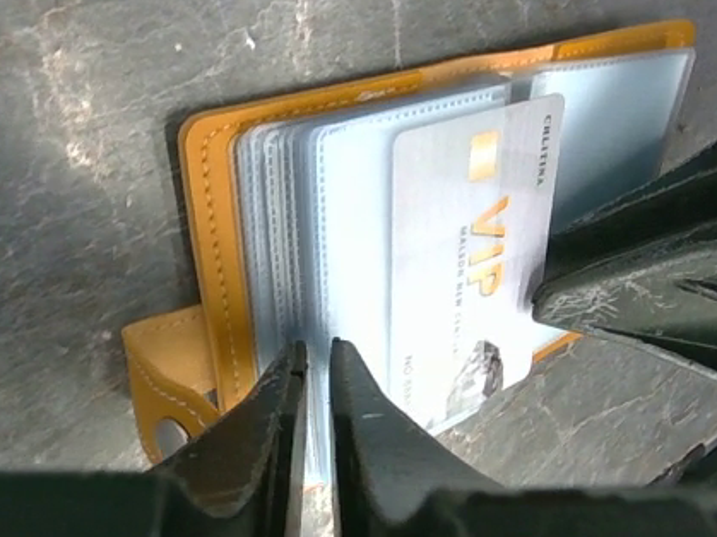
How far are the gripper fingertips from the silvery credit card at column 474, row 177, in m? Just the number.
0.056
